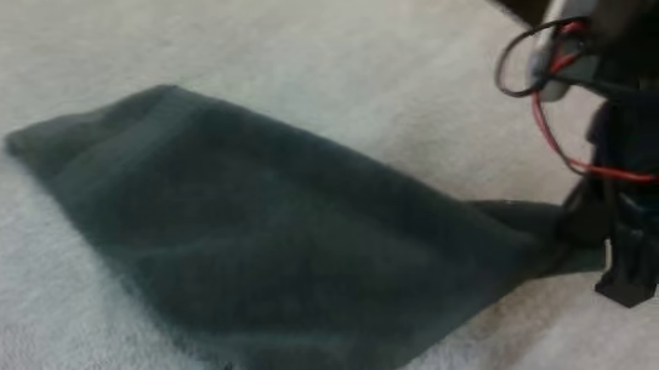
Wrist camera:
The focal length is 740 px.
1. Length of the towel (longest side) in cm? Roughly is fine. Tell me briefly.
Probably 27cm.
